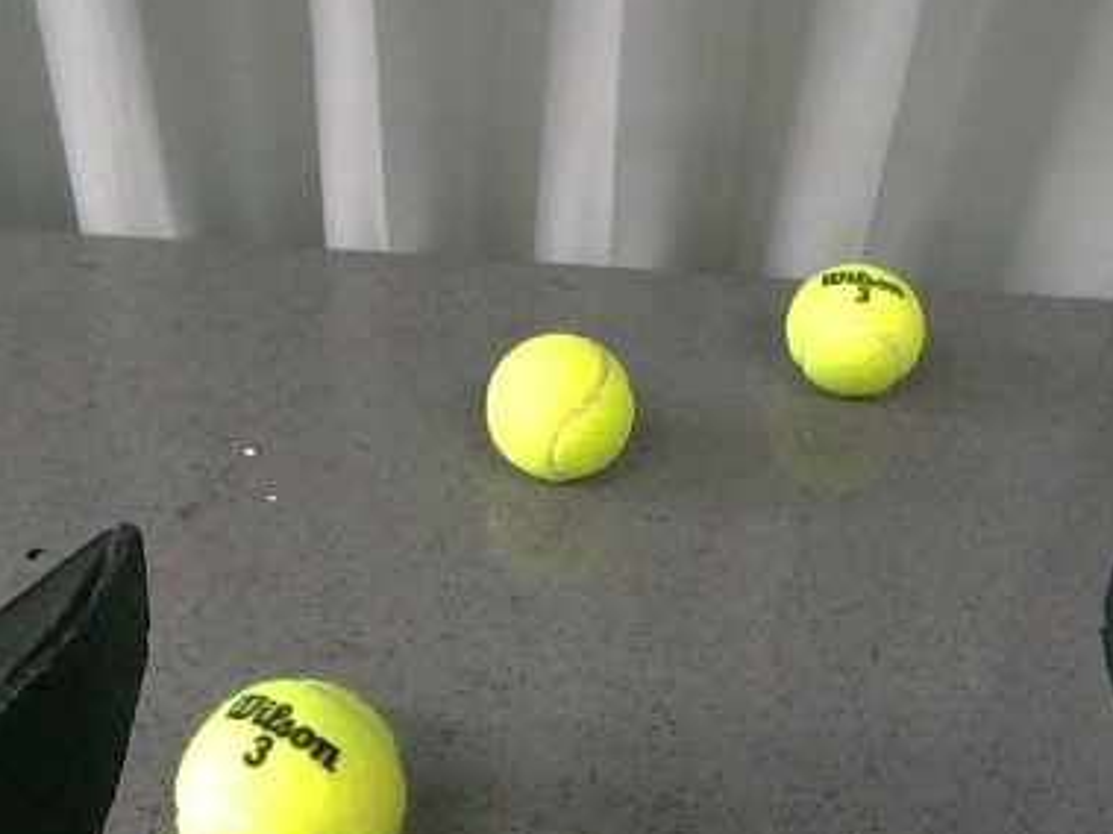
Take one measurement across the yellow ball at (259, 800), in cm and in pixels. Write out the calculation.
Real size ≈ 6.6 cm
Opposite edges: (174, 800), (406, 800)
Size in the image = 406 - 174 = 232 px
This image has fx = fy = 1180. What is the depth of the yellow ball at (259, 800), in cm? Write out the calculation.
Depth = focal length × real size / size in the image = 1180 × 6.6 / 232 = 33.6 cm
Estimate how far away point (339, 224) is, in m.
0.72
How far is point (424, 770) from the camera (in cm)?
39.8
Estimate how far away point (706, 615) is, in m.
0.47
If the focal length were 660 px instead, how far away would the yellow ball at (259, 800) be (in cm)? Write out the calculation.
Depth = focal length × real size / size in the image = 660 × 6.6 / 232 = 18.8 cm
